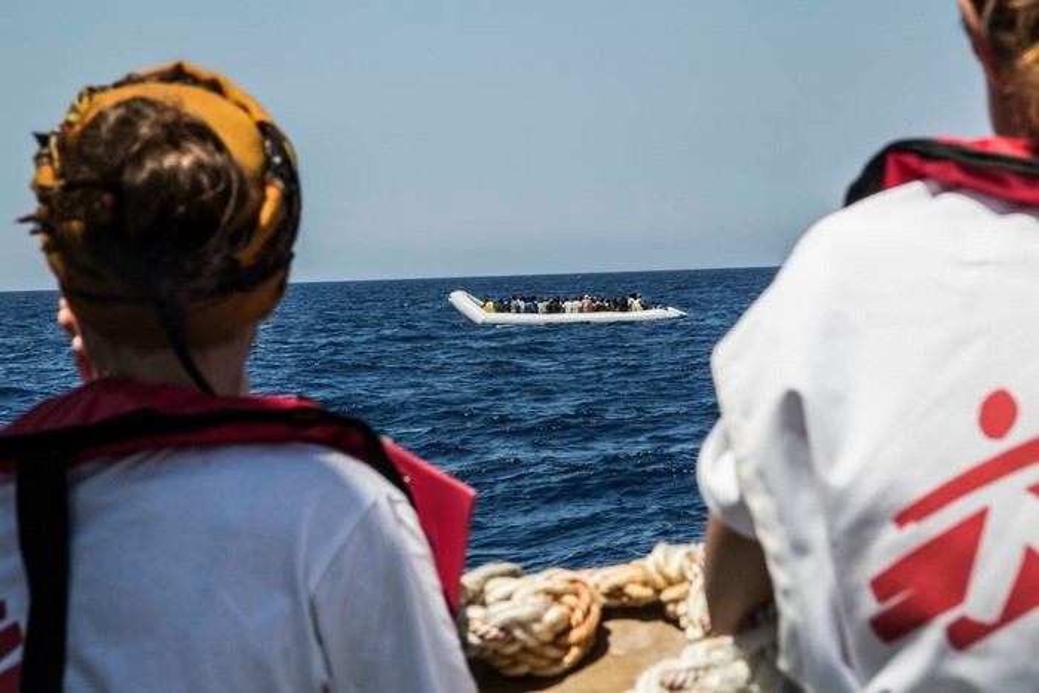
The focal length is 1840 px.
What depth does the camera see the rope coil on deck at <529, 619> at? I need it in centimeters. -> 244.2cm
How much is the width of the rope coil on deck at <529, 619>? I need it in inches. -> 7.3in
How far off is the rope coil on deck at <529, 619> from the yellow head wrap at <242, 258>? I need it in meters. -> 0.882m
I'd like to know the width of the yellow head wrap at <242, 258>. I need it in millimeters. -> 251mm
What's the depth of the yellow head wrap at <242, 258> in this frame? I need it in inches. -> 68.2in
